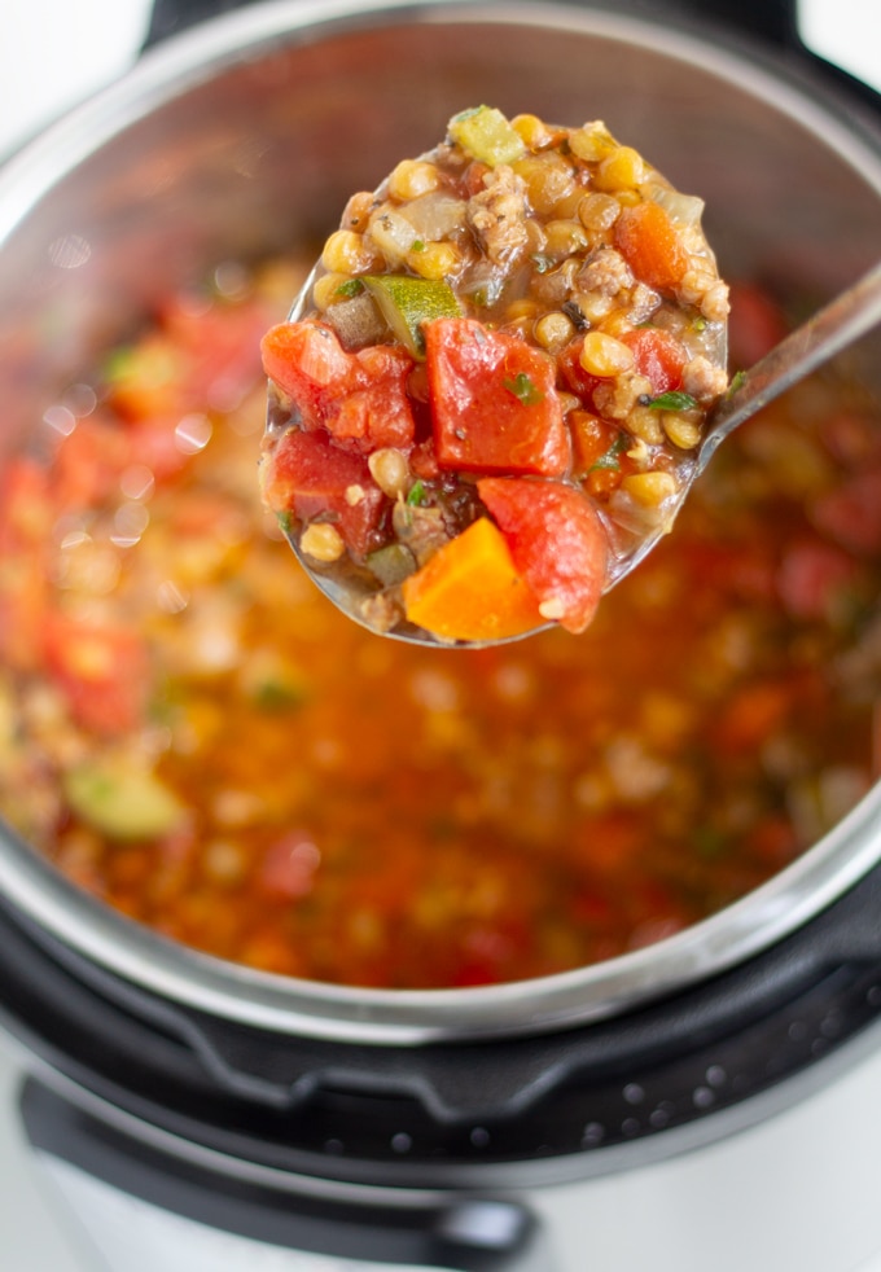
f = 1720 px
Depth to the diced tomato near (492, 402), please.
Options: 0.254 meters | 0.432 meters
0.254 meters
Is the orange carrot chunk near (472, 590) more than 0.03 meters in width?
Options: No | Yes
No
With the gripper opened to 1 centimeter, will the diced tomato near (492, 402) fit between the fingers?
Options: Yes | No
No
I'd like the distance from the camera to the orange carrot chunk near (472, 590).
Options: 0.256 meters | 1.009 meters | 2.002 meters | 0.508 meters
0.256 meters
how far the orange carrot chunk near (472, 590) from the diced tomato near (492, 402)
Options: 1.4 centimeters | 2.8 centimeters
2.8 centimeters
